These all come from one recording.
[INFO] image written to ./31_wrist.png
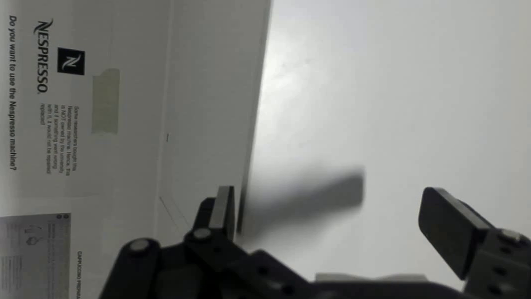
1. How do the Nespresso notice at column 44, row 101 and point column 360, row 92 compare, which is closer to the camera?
point column 360, row 92
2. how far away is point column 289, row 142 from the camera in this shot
16.0 centimetres
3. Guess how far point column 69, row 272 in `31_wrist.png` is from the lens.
38.9 centimetres
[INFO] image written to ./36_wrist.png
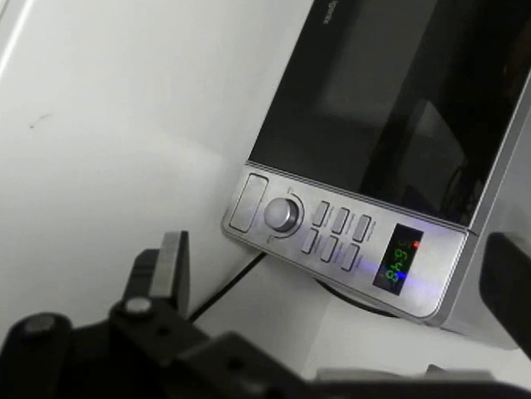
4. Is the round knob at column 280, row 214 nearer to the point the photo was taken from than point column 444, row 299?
nope
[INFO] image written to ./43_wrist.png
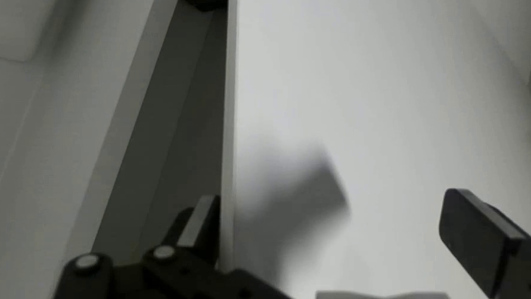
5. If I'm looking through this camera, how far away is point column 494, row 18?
63.6 centimetres
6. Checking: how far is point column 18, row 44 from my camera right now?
40.5 centimetres
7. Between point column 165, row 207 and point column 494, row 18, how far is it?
56.4 centimetres
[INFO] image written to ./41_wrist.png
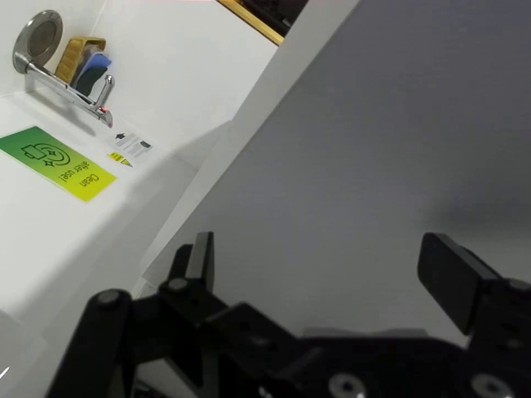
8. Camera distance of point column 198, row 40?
140.7 centimetres
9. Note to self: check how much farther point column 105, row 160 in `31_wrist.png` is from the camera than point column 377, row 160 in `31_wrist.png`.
19.6 centimetres
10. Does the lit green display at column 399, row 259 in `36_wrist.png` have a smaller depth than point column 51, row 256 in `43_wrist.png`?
nope
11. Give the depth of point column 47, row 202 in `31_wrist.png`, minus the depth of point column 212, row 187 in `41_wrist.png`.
14.3 centimetres
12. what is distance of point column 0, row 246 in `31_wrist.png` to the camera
35.2 centimetres
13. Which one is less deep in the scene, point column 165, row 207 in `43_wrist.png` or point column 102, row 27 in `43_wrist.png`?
point column 102, row 27 in `43_wrist.png`
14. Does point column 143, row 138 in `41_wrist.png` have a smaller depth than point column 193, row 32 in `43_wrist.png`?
nope
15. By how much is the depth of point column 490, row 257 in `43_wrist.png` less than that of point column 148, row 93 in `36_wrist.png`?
33.7 centimetres
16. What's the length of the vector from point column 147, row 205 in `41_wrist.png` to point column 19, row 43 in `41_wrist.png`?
59.4 centimetres
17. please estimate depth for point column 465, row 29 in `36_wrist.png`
47.6 centimetres
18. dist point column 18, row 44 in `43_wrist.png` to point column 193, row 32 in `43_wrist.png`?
27.0 centimetres
